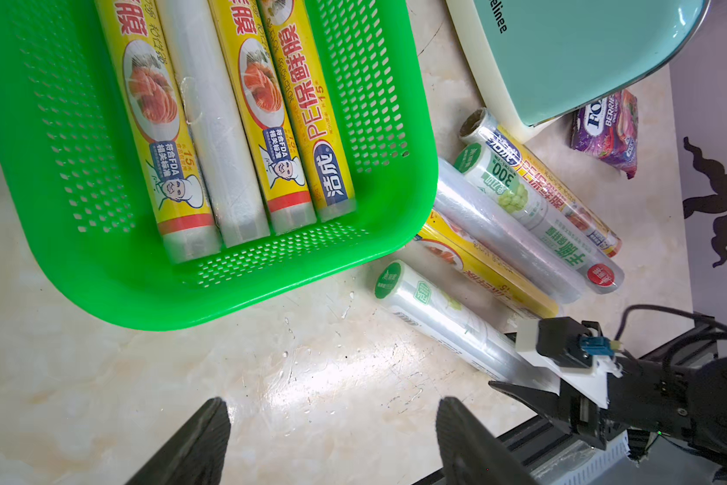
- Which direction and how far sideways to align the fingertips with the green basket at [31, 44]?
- Left by 7 inches
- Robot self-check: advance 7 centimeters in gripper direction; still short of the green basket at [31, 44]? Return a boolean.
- True
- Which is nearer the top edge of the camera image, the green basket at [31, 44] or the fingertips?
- The green basket at [31, 44]
